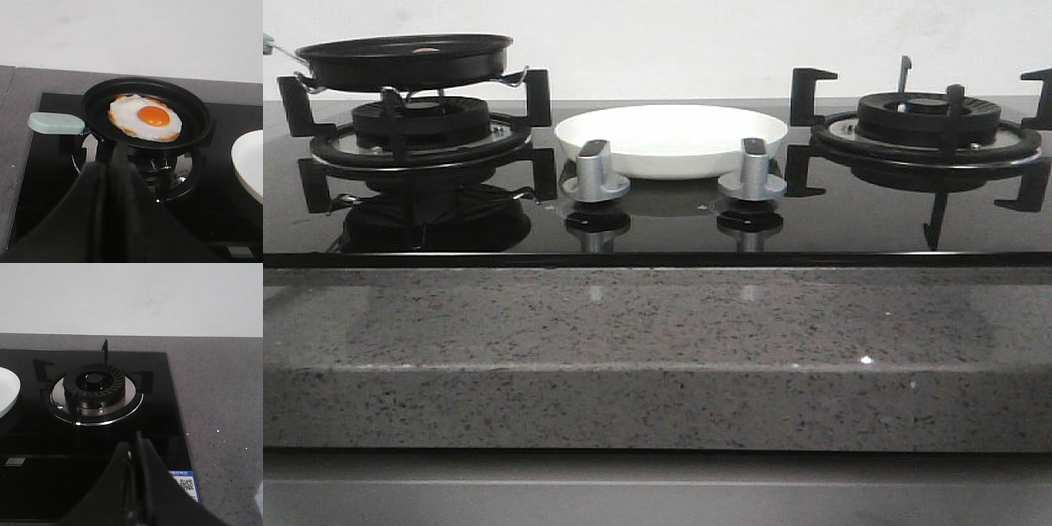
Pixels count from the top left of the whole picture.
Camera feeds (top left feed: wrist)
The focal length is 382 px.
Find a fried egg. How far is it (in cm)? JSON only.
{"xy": [144, 118], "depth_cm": 47.7}
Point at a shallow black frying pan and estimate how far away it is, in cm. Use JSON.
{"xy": [96, 106], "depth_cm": 49.6}
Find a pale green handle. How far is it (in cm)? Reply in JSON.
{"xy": [55, 123], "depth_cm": 39.1}
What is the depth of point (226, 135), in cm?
60.1
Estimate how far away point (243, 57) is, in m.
0.749
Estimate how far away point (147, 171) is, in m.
0.447
